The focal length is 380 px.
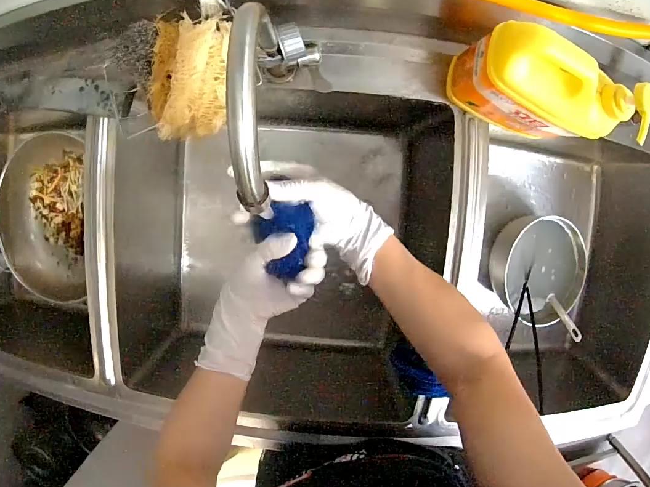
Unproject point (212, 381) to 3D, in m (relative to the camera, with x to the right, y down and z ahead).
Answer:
(-0.112, 0.145, 0.363)

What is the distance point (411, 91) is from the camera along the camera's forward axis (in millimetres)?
443

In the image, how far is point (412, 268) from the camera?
38.1cm

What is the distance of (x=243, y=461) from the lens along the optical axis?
99.7 centimetres

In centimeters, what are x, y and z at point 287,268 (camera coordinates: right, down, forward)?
(-3.7, 2.5, 37.6)

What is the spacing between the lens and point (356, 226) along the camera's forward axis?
1.339 ft

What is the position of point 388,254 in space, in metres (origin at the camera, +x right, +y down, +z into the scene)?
(0.068, 0.012, 0.397)

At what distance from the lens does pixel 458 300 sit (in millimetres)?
359

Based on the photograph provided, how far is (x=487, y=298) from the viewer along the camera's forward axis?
0.77 meters

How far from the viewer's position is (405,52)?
42.8cm

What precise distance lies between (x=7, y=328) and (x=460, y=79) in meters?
0.96

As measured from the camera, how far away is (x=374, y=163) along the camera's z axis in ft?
2.42

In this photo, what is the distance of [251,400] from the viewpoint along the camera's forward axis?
1.768 feet
